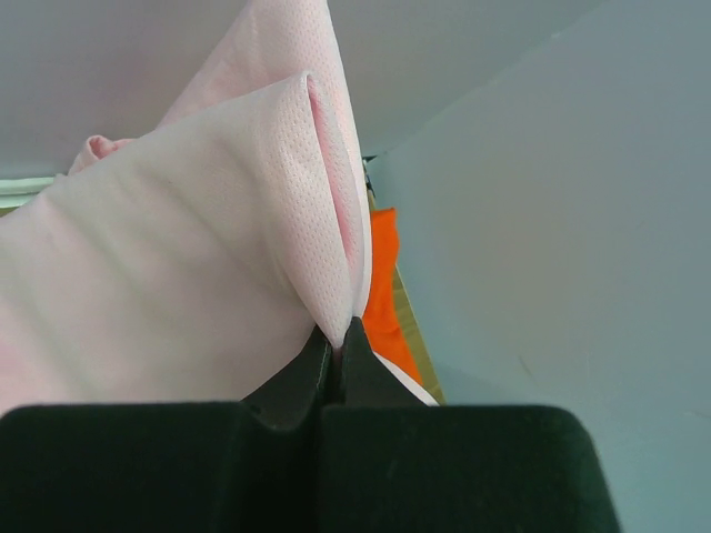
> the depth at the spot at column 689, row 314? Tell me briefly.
About 31.5 cm.
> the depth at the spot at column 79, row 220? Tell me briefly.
About 17.2 cm.
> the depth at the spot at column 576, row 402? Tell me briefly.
About 38.8 cm.
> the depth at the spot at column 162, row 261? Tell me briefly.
About 16.3 cm.
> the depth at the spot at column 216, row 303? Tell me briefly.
About 15.9 cm.
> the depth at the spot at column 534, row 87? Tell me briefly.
About 35.8 cm.
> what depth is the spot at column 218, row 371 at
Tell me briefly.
It's about 16.5 cm away.
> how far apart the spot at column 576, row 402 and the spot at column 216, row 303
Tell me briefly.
Looks like 35.4 cm.
